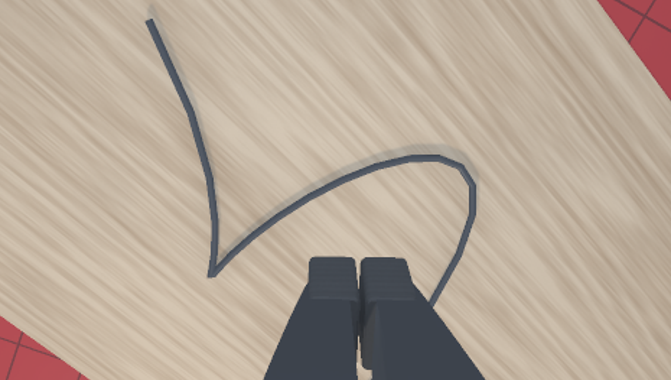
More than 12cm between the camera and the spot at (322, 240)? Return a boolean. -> true
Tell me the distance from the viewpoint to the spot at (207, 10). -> approx. 19.5cm
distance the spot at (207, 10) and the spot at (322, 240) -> approx. 10.6cm
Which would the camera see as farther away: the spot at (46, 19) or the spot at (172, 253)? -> the spot at (172, 253)
